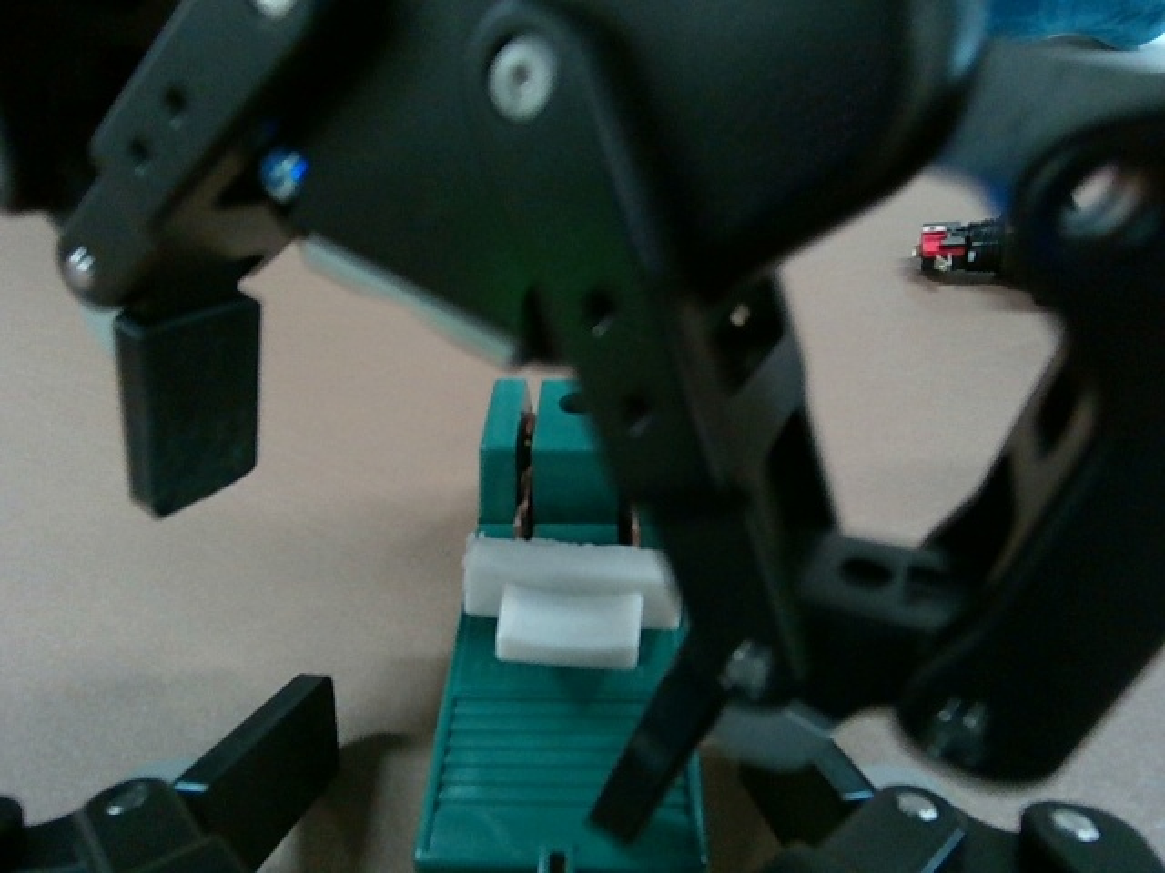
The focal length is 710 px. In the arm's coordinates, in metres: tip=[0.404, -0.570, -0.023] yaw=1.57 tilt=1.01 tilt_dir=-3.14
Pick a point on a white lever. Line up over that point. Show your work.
White lever: at (567, 606)
Spot straight below the gripper: (543, 710)
Offset right in the image ~ 0.008 m
Offset up in the image ~ -0.017 m, ignoring height (the point only appears above the landing spot because of the viewpoint)
Image right, in the arm's axes = (cos(yaw), sin(yaw)) = (cos(1.57), sin(1.57)) = (0.001, 1.000)
Image up, in the arm's axes = (-sin(yaw), cos(yaw)) = (-1.000, 0.001)
Move = offset right * image right + offset up * image up = 0.008 * (0.001, 1.000) + (-0.017) * (-1.000, 0.001) = (0.017, 0.008) m
New position = tip + move = (0.404, -0.570) + (0.017, 0.008) = (0.421, -0.562) m
Distance to move = sqrt(0.017**2 + 0.008**2) = 0.019 m
Already lined up (within 0.02 m)? 0.019 < 0.02, so yes
